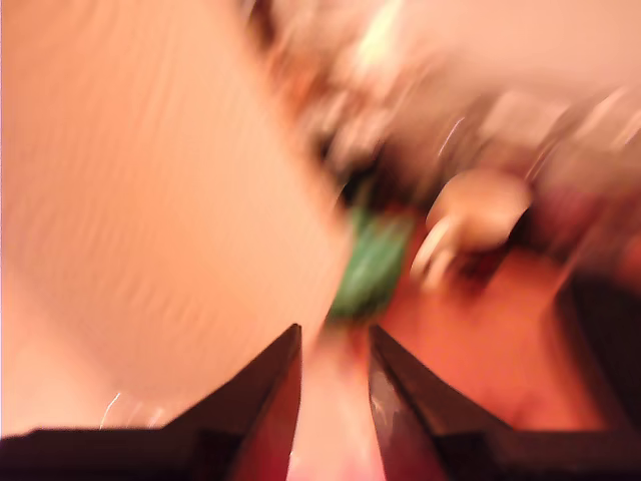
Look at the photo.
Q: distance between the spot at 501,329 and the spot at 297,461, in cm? About 23.5 centimeters
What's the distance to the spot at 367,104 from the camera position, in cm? About 65.8 centimeters
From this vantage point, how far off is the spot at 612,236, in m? About 0.443 meters
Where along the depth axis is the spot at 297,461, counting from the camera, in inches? About 13.7 inches
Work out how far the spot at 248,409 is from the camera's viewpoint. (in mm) About 84 millimeters
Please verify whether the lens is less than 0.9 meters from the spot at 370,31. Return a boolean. True
